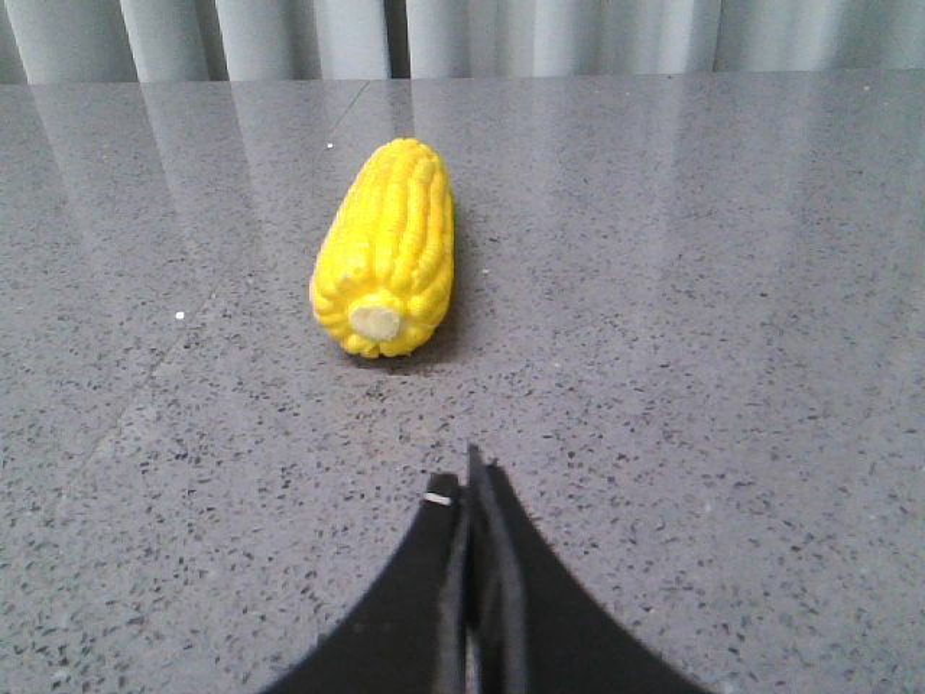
Query: For alignment with the corn at x=386, y=250, would you move the gripper left or right?
1: left
2: right
Result: 1
Query: How much reach is still needed along the approach axis to get level with the corn at x=386, y=250?
1: 5.5 in
2: 19.7 in
3: 37.3 in
4: 10.4 in
Result: 1
